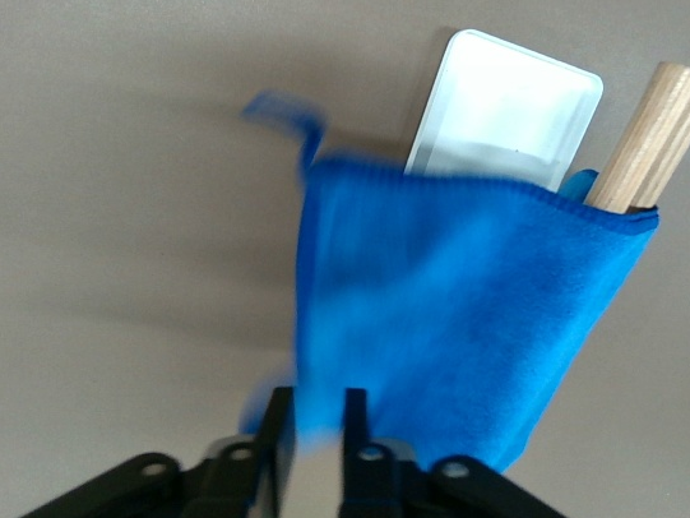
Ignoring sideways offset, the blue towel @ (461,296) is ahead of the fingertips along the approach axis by 3 in.
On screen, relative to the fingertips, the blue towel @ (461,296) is higher.
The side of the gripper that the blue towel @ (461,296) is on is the right.
